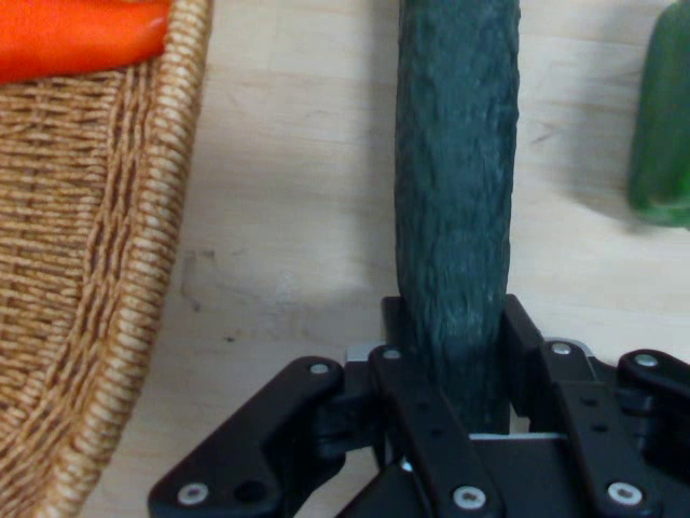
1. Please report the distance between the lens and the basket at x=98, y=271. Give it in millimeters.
211 millimeters
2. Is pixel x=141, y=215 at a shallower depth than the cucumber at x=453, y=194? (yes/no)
yes
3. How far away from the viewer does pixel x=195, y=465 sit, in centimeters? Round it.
11 centimeters
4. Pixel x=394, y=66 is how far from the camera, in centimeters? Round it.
22 centimeters
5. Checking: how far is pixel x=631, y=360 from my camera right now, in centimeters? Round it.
15 centimeters
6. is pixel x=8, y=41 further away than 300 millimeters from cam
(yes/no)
no
